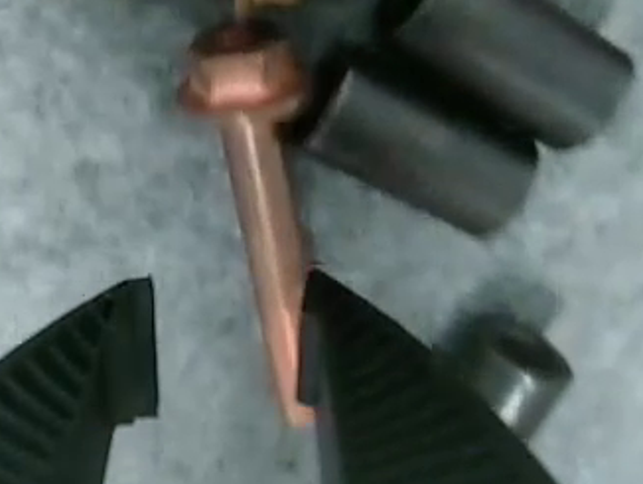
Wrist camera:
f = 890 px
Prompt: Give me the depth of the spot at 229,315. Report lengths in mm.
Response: 161

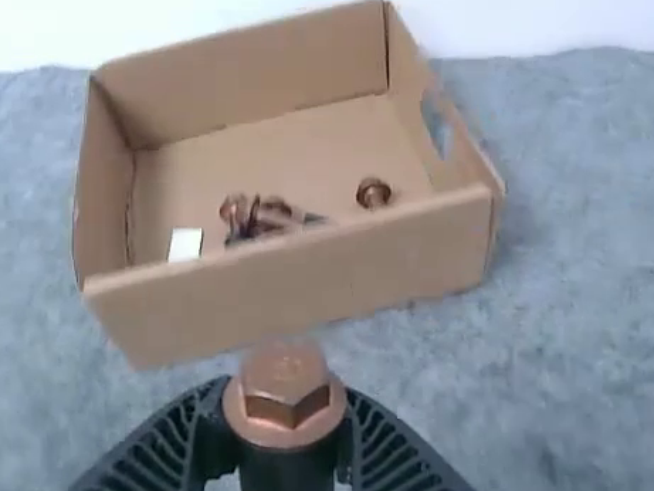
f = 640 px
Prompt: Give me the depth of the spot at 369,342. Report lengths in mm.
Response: 317

